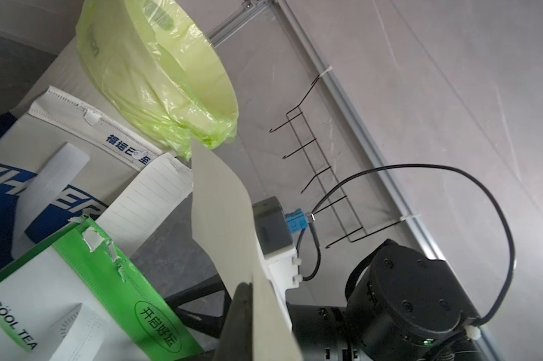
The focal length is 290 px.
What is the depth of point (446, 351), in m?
0.23
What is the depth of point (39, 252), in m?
0.21
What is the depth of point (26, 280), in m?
0.21
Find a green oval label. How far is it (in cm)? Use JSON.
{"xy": [153, 319], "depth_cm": 23.0}
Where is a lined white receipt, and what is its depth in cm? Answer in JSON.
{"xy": [158, 189], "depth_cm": 33.9}
